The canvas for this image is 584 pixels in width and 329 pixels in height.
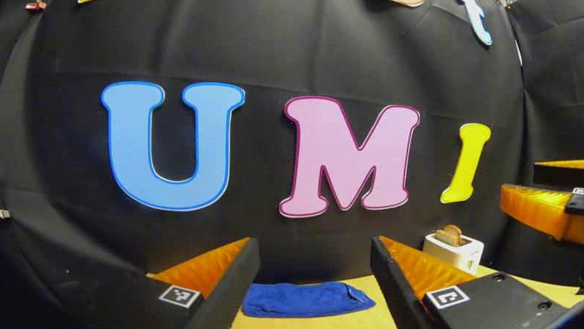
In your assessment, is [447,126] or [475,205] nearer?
[447,126]

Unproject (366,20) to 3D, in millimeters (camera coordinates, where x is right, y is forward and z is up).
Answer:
(203, 515, 448)

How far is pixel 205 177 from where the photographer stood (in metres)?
0.501

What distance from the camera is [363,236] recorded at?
61.9cm

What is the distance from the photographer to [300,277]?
0.647 metres

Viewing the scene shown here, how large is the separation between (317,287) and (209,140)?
580 millimetres

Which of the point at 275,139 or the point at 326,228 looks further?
the point at 326,228

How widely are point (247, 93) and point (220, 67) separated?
9.5 centimetres

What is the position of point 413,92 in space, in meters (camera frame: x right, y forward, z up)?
(0.328, 0.550, 0.213)

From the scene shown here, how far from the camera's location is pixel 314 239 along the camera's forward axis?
60.0cm

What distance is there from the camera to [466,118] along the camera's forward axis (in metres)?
0.561

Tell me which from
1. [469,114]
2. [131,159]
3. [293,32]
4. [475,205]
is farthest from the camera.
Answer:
[475,205]

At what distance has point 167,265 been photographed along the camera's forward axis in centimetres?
58.4

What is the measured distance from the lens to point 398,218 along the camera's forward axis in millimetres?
616

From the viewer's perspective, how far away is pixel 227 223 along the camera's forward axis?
21.60 inches

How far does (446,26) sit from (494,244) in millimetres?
975

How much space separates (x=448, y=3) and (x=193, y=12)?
0.828m
